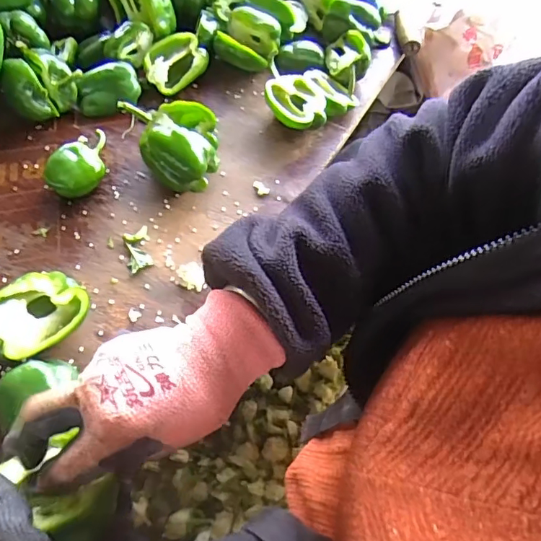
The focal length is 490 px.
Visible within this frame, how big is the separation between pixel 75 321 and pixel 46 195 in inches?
7.60

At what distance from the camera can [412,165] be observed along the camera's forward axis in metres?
0.301

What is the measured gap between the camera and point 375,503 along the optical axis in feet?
0.811

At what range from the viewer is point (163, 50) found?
26.17 inches

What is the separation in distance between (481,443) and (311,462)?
22.4 centimetres

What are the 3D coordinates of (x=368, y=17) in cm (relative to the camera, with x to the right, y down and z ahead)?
(14.3, -36.6, 71.5)

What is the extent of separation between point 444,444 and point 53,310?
38.5cm

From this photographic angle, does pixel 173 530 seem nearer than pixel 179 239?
No

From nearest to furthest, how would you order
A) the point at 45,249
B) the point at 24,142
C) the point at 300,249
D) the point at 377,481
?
the point at 377,481, the point at 300,249, the point at 45,249, the point at 24,142

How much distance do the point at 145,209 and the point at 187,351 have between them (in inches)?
13.39

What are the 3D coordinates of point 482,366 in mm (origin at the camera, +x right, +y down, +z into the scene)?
(104, 47, 242)

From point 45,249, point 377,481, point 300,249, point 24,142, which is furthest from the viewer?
point 24,142

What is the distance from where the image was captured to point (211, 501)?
0.686 metres

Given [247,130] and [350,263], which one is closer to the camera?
[350,263]

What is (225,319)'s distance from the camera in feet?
0.977

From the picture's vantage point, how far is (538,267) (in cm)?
21.3

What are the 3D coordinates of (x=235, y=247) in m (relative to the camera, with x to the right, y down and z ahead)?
(-0.022, -0.014, 0.304)

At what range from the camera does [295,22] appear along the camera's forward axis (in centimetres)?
72.4

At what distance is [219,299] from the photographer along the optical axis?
0.310 meters

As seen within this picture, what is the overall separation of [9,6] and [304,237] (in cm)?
60.4

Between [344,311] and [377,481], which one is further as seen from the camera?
[344,311]

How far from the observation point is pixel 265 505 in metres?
0.652

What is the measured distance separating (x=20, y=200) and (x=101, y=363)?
389 millimetres
